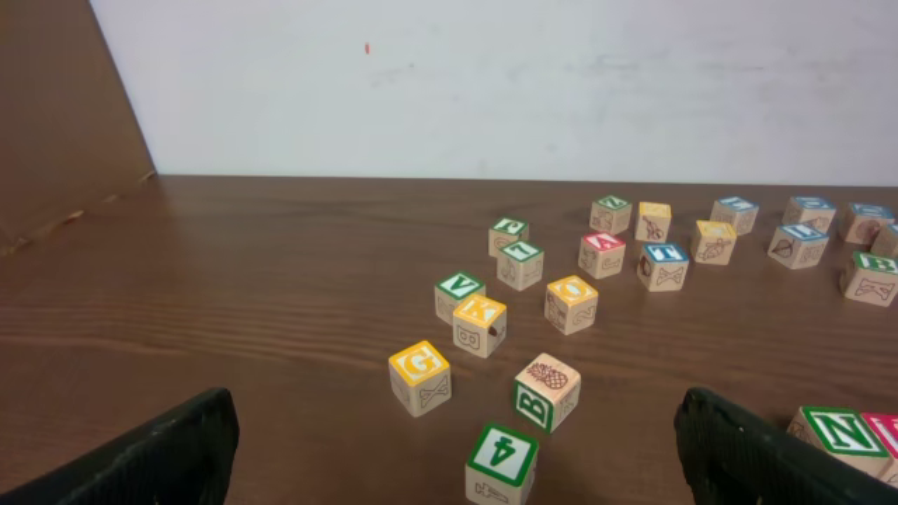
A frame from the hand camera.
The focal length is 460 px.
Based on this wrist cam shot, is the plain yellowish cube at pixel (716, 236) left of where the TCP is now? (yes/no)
no

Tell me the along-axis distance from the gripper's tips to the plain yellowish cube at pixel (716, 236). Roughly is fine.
~31 centimeters

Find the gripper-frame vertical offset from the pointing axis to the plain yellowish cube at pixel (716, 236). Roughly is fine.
down 10 centimeters

